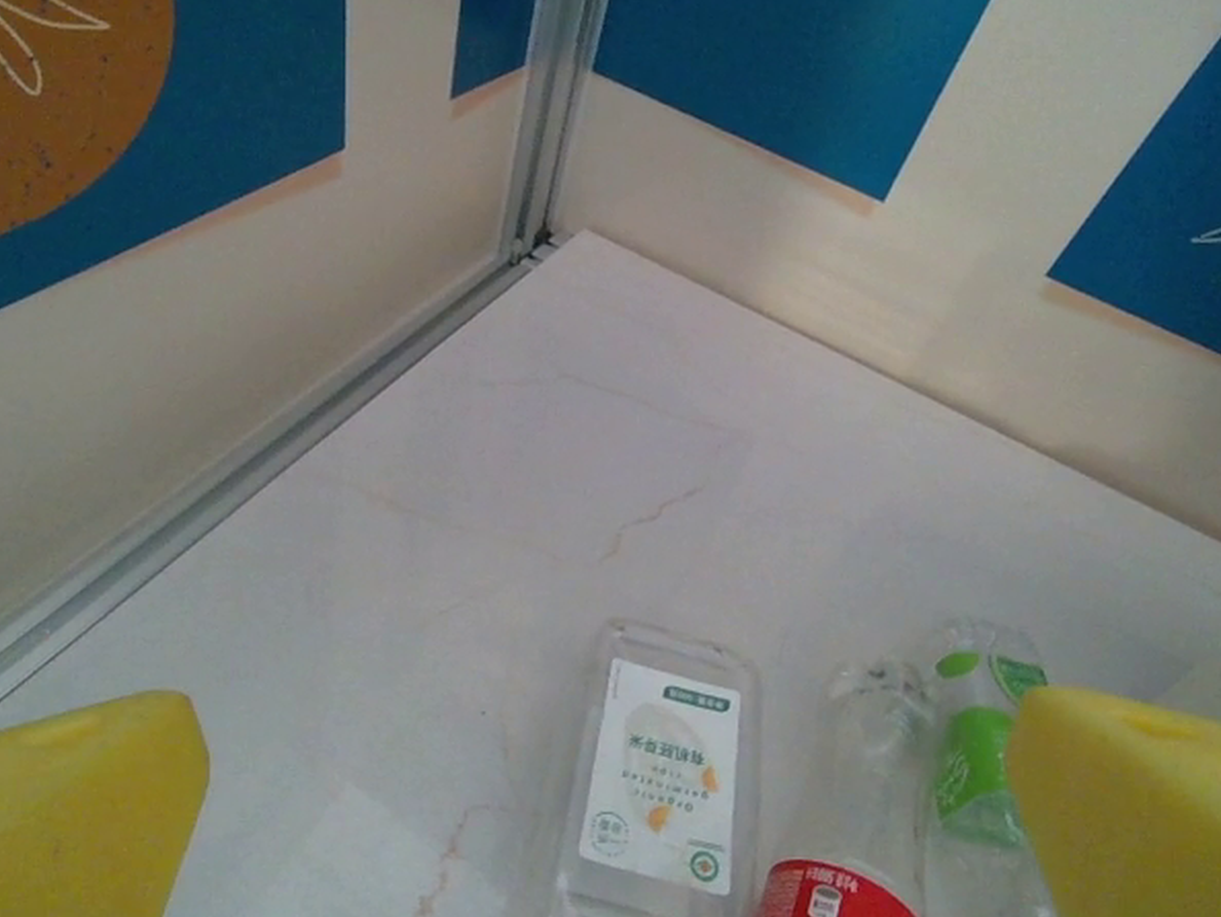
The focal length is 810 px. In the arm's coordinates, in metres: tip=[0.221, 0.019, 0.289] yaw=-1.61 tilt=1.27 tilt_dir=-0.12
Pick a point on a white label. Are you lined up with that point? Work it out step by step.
White label: pixel (658, 817)
Where the gripper would land if it went straight down: below the picture
Offset right in the picture ~ 0.081 m
Offset up in the picture ~ 0.081 m
Picture right, in the arm's axes = (cos(yaw), sin(yaw)) = (cos(-1.61), sin(-1.61)) = (-0.039, -0.999)
Picture up, in the arm's axes = (-sin(yaw), cos(yaw)) = (0.999, -0.039)
Move = offset right * picture right + offset up * picture up = 0.081 * (-0.039, -0.999) + 0.081 * (0.999, -0.039) = (0.078, -0.084) m
Target = tip + move = (0.221, 0.019) + (0.078, -0.084) = (0.299, -0.065) m
Length of the move = sqrt(0.078**2 + (-0.084)**2) = 0.115 m
Lined up (within 0.02 m)? 0.115 >= 0.02, so no
